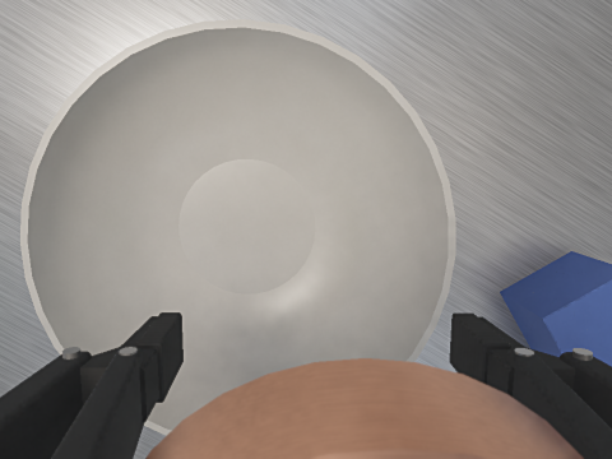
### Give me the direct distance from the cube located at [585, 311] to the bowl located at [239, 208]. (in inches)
6.8 inches

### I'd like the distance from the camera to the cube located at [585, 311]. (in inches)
8.9 inches

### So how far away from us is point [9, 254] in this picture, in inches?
9.8 inches

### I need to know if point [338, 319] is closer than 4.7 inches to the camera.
no

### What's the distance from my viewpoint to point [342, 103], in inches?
8.6 inches

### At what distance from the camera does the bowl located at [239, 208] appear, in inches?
9.8 inches

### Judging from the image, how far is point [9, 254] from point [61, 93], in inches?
3.6 inches

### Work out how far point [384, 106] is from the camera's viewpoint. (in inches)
8.0 inches

